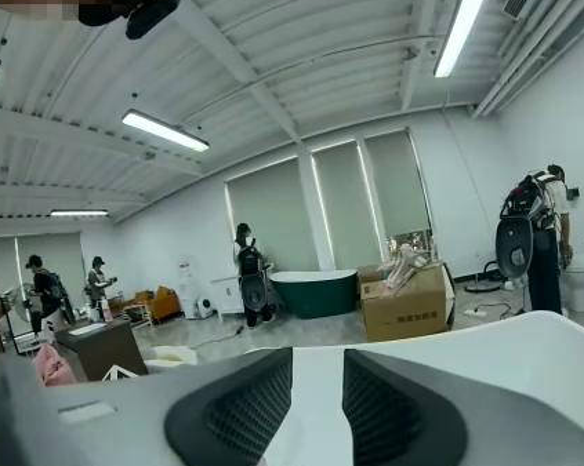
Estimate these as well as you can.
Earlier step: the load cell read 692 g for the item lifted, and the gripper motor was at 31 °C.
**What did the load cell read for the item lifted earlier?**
692 g

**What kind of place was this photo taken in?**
A large indoor room with white walls

**The dark green bathtub near [320, 288] is how far from the spot at [443, 164]?**
Best guess: 2.69 meters.

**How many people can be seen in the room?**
Four

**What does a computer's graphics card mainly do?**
It processes and produces the images shown on the screen.

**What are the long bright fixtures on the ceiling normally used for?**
They are used to light up the room.

